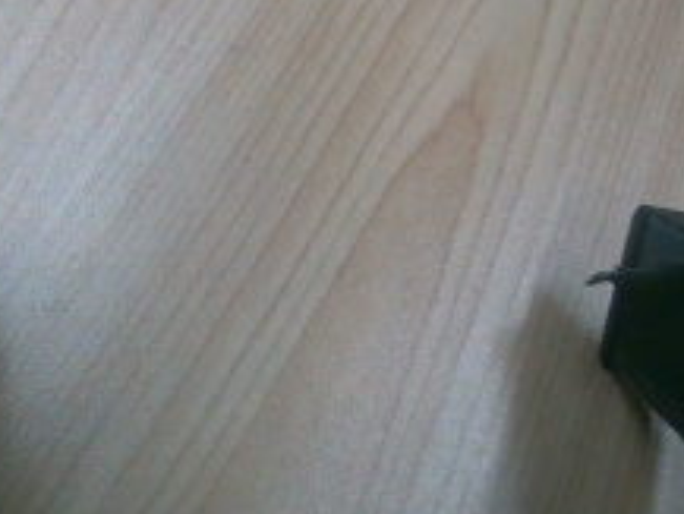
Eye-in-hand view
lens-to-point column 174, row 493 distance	8.9 centimetres
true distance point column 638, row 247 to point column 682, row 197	3.6 centimetres
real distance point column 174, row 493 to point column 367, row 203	5.2 centimetres
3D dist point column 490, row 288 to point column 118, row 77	6.8 centimetres
